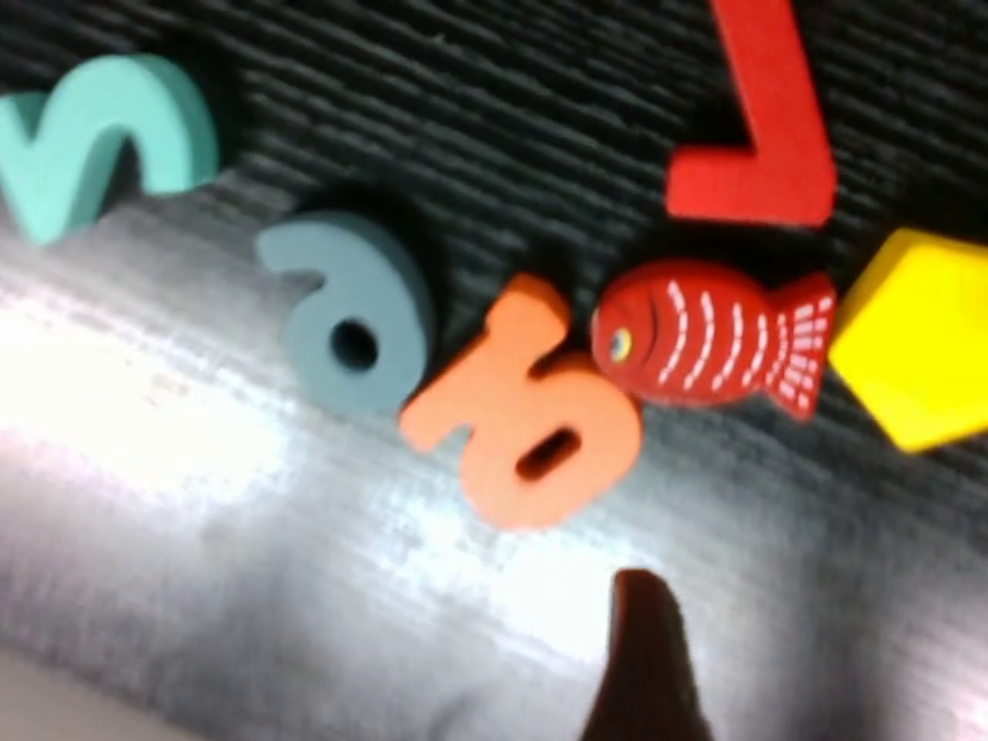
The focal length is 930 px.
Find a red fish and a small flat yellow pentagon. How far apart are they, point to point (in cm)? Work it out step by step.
Red fish: pixel (710, 341), depth: about 15.9 cm
Small flat yellow pentagon: pixel (919, 331), depth: about 15.3 cm
Difference across the image: about 3.2 cm
Depth difference = 15.9 - 15.3 = 0.6 cm
Straight-line distance = sqrt(difference across the image^2 + depth difference^2) = sqrt(3.2^2 + 0.6^2) = 3.3 cm
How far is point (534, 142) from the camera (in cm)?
16.4
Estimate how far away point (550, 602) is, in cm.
19.9
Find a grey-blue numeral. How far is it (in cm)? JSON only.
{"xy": [348, 309], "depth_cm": 17.0}
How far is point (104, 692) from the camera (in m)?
0.229
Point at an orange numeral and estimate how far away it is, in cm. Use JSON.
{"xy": [525, 408], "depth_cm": 17.3}
